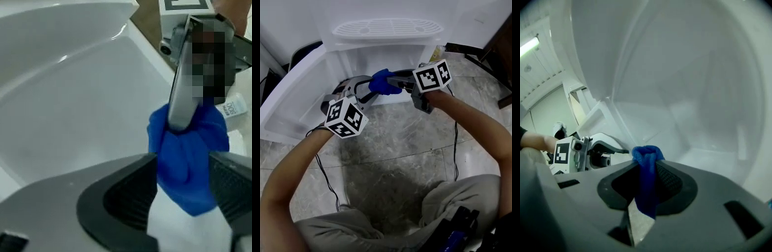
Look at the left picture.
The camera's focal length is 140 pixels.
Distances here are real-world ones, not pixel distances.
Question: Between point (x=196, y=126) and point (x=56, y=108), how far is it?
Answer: Somewhere around 25.4 cm.

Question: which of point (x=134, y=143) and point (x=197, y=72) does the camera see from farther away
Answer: I think point (x=134, y=143).

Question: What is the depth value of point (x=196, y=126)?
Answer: Roughly 12.4 cm.

